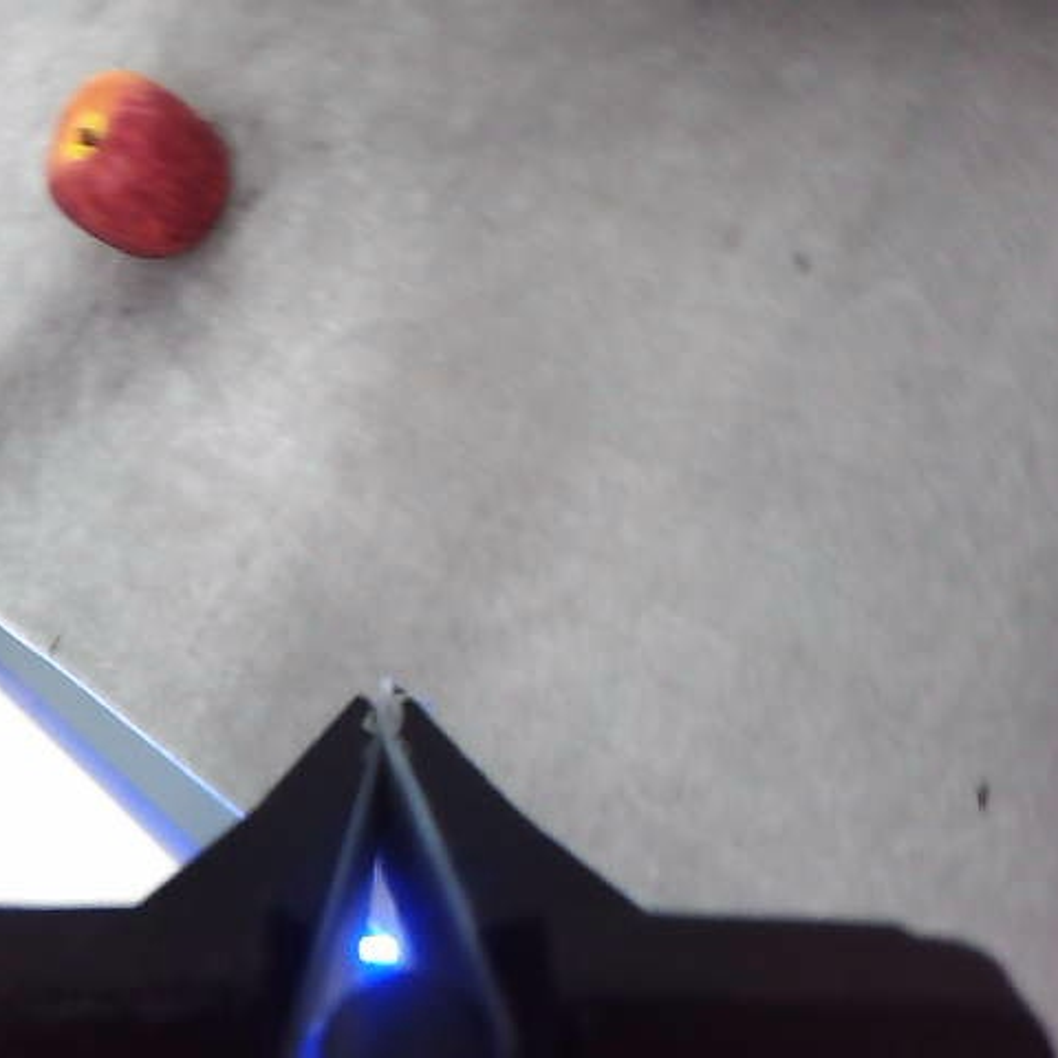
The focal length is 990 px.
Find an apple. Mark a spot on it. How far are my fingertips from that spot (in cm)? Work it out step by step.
Where the fingertips would meet: at (393, 717), depth: about 13.4 cm
Apple: at (139, 166), depth: about 41.1 cm
Ahead = object depth - fingertip depth = 41.1 - 13.4 = 27.7 cm
Right of the fingertips: about -10.5 cm
Down from the fingertips: about -17.4 cm
Straight-line distance = sqrt(ahead^2 + right^2 + down^2) = sqrt(27.7^2 + (-10.5)^2 + (-17.4)^2) = 34.4 cm
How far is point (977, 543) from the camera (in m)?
0.275
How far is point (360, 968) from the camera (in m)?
0.109
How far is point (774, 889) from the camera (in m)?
0.277
